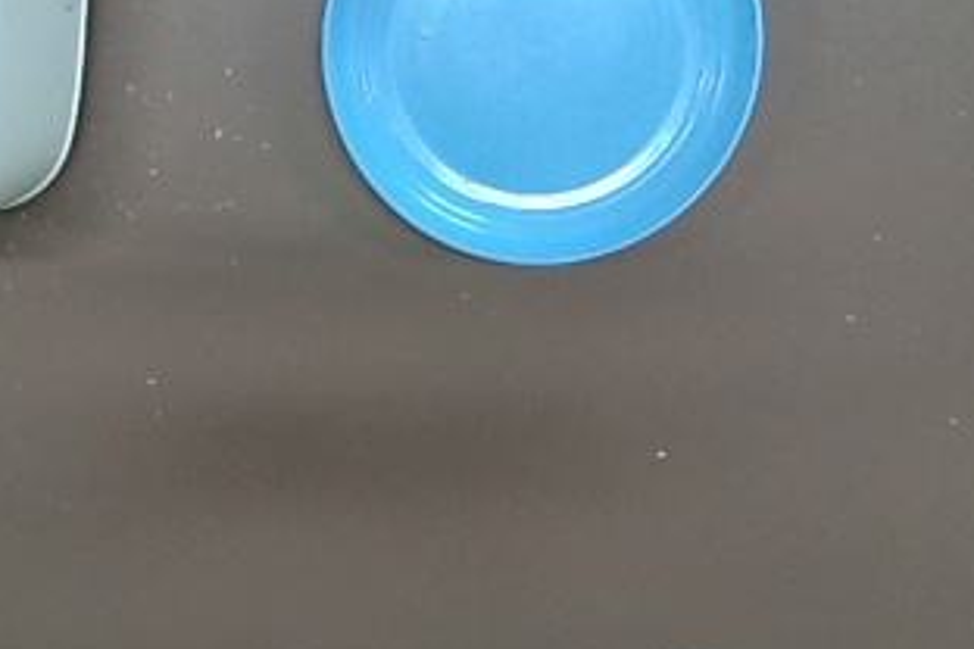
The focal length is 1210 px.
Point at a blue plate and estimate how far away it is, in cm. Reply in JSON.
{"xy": [541, 26], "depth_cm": 56.0}
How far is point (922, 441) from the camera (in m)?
0.604
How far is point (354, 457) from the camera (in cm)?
60.5
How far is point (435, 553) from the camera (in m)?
0.615
